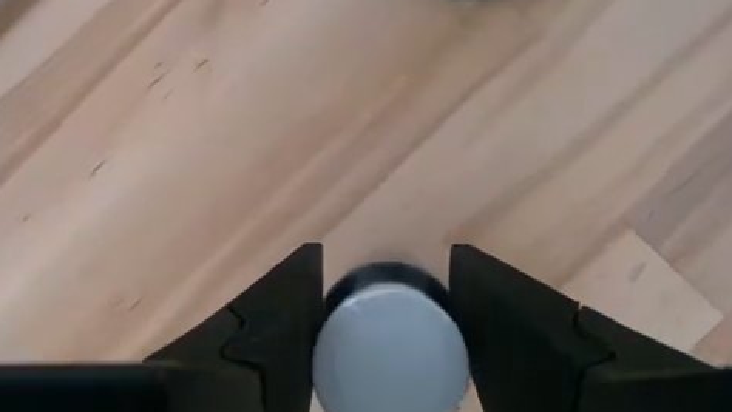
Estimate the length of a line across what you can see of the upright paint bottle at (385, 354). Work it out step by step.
Physical span ≈ 2.7 cm
Endpoints: (312, 354), (468, 354)
Apparent span = 468 − 312 = 156 px
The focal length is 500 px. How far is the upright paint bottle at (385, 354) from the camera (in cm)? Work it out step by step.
Distance from the camera = focal length × physical span / apparent span = 500 × 2.7 / 156 = 8.7 cm
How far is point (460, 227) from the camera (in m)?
0.18
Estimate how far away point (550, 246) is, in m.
0.17
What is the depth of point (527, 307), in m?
0.07
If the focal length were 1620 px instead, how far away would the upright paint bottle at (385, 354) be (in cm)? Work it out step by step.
Distance from the camera = focal length × physical span / apparent span = 1620 × 2.7 / 156 = 28.0 cm
